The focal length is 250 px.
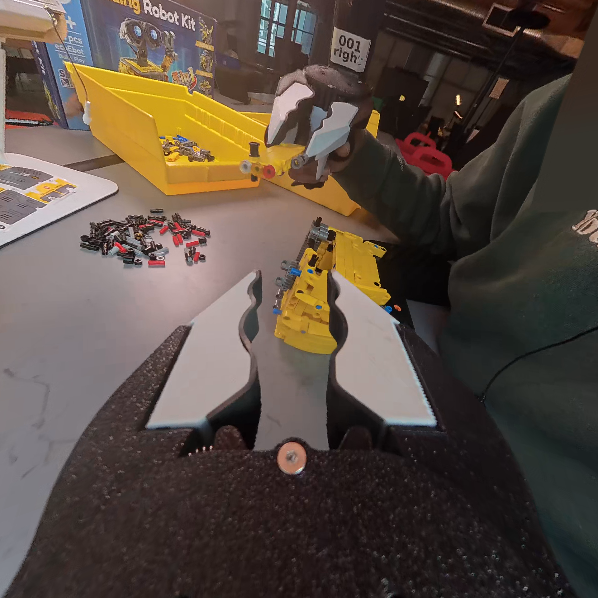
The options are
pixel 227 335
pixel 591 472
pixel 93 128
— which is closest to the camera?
pixel 227 335

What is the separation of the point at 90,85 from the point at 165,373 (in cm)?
53.8

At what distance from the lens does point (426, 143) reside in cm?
130.7

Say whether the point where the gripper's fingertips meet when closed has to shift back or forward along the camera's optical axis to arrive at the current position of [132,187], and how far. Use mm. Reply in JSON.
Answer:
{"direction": "forward", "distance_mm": 221}

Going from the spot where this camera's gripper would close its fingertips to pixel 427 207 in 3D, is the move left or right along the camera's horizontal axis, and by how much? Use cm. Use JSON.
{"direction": "right", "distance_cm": 20.0}

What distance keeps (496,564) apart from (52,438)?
20.5 cm

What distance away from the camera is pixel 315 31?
3858 millimetres

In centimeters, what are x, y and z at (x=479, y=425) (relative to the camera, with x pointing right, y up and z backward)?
(4.5, -3.1, -6.2)

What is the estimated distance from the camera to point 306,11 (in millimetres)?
3650

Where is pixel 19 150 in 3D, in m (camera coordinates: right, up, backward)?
(-0.410, 0.217, -0.368)

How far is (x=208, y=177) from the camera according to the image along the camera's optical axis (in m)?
0.39

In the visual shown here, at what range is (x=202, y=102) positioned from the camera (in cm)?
52.6

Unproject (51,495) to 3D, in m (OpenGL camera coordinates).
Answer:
(-0.126, -0.100, -0.128)

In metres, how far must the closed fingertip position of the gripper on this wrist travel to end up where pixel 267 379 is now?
0.10

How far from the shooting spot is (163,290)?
0.25 meters

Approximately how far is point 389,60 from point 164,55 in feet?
18.09

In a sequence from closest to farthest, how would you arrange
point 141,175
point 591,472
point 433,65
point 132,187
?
point 591,472
point 132,187
point 141,175
point 433,65

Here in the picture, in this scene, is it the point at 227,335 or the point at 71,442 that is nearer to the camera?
the point at 227,335

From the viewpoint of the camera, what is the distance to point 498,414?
19.7cm

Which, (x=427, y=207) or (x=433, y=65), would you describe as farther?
(x=433, y=65)

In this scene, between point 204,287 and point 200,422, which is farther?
point 204,287

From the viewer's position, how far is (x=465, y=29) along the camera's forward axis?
13.009 feet

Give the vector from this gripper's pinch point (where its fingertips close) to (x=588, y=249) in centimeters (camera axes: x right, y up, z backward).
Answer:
(20.8, 2.1, -2.8)

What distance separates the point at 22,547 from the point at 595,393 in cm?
31.2

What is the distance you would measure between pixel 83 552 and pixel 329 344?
0.644 feet

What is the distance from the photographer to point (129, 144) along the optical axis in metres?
0.39

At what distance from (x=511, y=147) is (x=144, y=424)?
1.393ft
